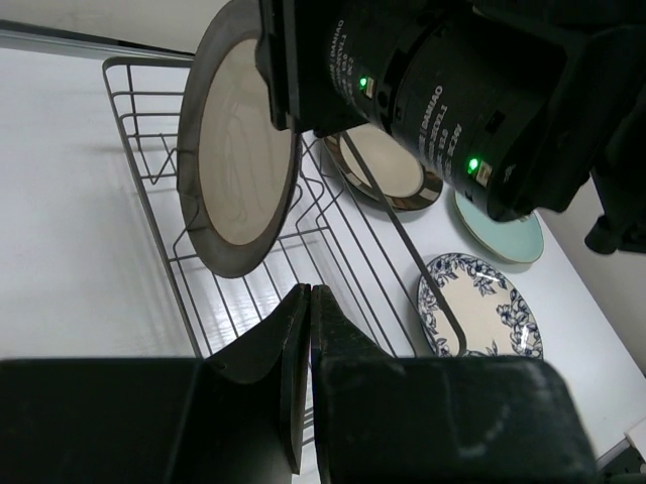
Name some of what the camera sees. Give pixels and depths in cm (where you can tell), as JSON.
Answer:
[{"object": "rack", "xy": [153, 222]}, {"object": "plate", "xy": [237, 151], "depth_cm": 31.4}]

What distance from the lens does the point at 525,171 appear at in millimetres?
115

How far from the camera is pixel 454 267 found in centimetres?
59.1

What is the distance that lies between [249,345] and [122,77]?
0.573 metres

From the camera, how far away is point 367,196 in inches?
23.87

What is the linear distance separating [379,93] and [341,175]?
428 millimetres

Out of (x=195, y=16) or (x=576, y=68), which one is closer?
(x=576, y=68)

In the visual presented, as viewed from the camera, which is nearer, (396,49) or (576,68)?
(576,68)

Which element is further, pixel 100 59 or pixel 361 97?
pixel 100 59

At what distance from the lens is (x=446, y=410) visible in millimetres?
31

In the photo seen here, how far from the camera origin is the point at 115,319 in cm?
37.3

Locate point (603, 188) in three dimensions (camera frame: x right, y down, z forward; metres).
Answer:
(0.089, -0.019, 0.126)

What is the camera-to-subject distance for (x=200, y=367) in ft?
0.112

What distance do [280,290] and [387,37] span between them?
356 mm

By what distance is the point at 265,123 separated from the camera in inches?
10.90

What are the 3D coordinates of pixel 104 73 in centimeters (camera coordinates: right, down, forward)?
(-21.5, -17.0, 37.9)

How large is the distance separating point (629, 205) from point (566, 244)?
2.621ft

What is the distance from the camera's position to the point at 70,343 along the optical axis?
34.7 cm
